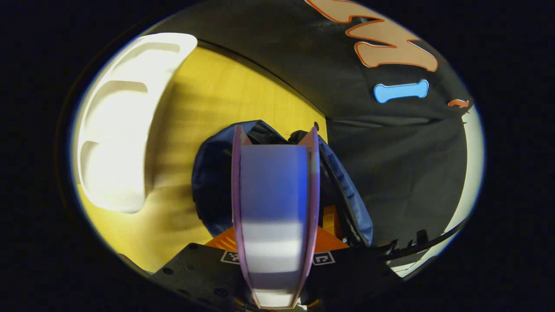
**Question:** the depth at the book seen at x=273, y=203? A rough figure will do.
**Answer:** approx. 6 centimeters

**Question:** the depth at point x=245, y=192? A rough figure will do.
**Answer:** approx. 6 centimeters

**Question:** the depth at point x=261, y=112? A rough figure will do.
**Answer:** approx. 38 centimeters

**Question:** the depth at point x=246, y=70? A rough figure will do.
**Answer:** approx. 34 centimeters

